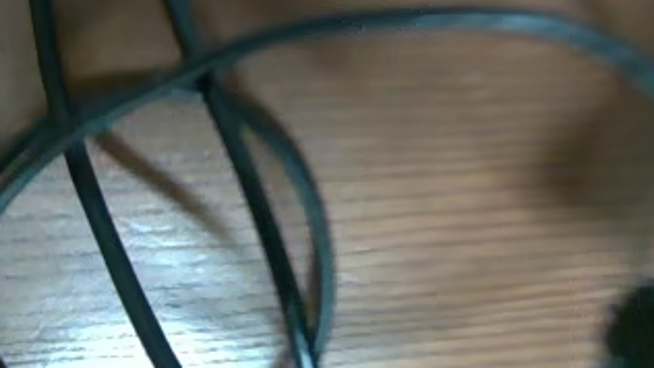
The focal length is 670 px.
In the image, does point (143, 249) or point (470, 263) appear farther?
point (470, 263)

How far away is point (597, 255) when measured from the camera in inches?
7.80

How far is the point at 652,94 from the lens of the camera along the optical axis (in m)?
0.193

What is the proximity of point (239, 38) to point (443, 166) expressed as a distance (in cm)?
6.3

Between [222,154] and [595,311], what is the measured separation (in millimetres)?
121

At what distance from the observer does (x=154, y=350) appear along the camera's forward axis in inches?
6.46

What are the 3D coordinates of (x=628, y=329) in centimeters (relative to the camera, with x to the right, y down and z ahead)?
(6.3, 3.1, 14.1)

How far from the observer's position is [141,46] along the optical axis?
0.155 metres

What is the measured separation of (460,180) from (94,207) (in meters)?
0.094

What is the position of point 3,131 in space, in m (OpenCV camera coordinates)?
(-0.073, -0.012, 0.150)

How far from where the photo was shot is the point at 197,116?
0.527ft

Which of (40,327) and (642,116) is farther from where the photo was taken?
(642,116)

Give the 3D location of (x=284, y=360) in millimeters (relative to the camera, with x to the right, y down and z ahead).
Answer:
(-12, 47, 178)

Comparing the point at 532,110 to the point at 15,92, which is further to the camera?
the point at 532,110

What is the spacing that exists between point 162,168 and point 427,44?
73mm

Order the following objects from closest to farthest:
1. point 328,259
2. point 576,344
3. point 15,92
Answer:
point 15,92 < point 328,259 < point 576,344

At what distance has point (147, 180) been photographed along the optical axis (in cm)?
16.0

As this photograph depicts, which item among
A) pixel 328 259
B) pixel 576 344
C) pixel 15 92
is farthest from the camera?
pixel 576 344

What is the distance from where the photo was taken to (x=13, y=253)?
15.5cm

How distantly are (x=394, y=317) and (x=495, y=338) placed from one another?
33 mm

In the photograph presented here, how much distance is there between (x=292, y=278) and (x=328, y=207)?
0.066ft

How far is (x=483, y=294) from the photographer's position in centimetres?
19.0

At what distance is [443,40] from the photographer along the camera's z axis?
0.570 ft
